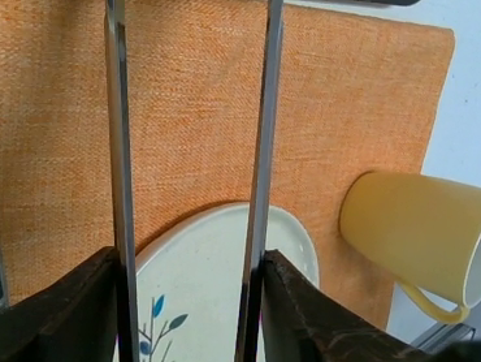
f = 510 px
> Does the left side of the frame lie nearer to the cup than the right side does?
no
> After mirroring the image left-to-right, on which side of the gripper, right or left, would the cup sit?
left
